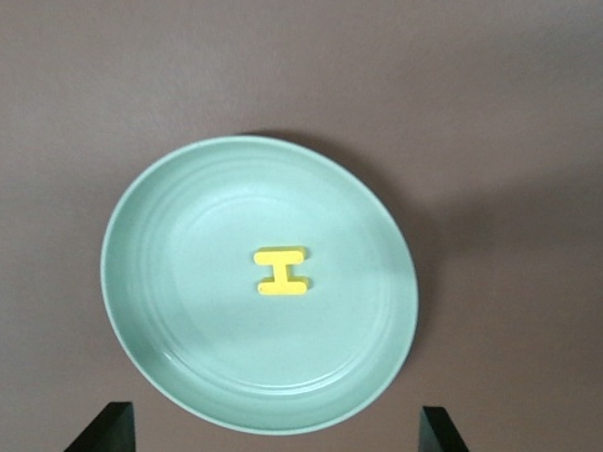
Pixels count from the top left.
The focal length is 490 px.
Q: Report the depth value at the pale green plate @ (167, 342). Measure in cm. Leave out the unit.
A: 33.5
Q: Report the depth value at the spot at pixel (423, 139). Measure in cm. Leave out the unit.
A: 27.9
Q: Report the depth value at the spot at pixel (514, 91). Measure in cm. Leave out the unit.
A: 26.4
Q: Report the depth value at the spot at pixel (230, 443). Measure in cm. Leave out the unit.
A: 36.6
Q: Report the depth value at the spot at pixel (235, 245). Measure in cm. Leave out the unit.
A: 31.1
